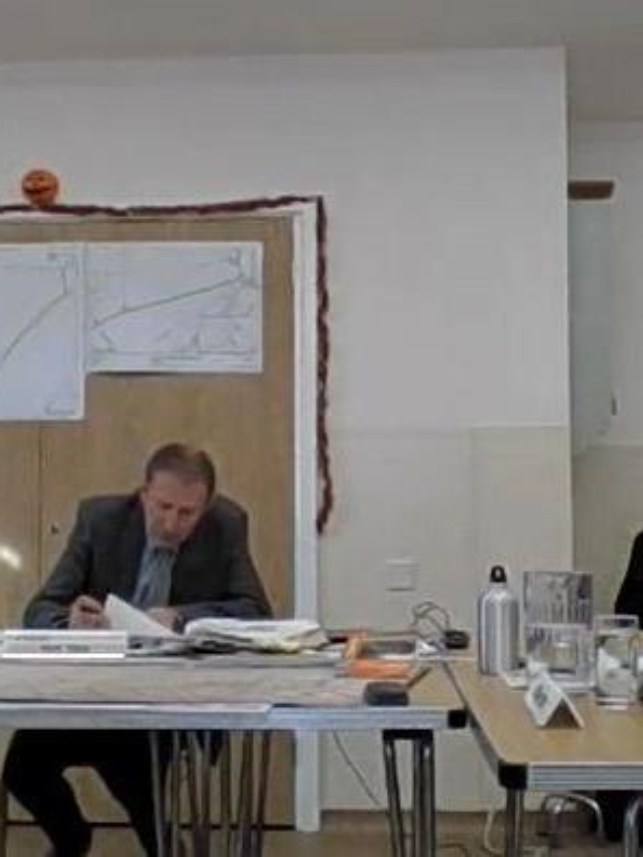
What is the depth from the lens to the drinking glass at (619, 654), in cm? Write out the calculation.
Edges: (617, 614), (616, 706)
True size across the line of sight ≈ 13.6 cm
Size in pixels = √((617 - 616)² + (706 - 614)²) = 92 px
Focal length ≈ 1510 px
Distance = focal length × true size / size in pixels = 1510 × 13.6 / 92 = 223.2 cm
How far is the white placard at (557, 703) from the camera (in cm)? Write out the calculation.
Edges: (541, 671), (574, 728)
True size across the line of sight ≈ 8.5 cm
Size in pixels = √((574 - 541)² + (728 - 671)²) = 66 px
Distance = focal length × true size / size in pixels = 1510 × 8.5 / 66 = 194.5 cm
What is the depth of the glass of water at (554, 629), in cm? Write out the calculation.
Edges: (566, 571), (566, 687)
True size across the line of sight ≈ 19.5 cm
Size in pixels = 687 - 571 = 116 px
Distance = focal length × true size / size in pixels = 1510 × 19.5 / 116 = 253.8 cm
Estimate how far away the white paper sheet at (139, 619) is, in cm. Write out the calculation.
Edges: (107, 596), (177, 634)
True size across the line of sight ≈ 16.0 cm
Size in pixels = √((177 - 107)² + (634 - 596)²) = 80 px
Distance = focal length × true size / size in pixels = 1510 × 16.0 / 80 = 302.0 cm
